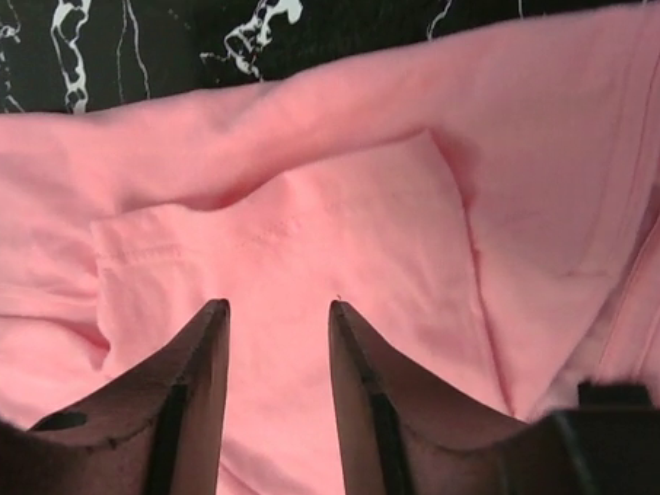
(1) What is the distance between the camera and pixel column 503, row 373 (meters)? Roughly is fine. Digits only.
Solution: 0.18
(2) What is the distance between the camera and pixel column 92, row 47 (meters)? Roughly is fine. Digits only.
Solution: 0.24
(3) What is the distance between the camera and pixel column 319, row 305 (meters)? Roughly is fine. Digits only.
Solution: 0.21
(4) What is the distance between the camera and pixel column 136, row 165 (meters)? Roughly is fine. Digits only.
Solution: 0.23
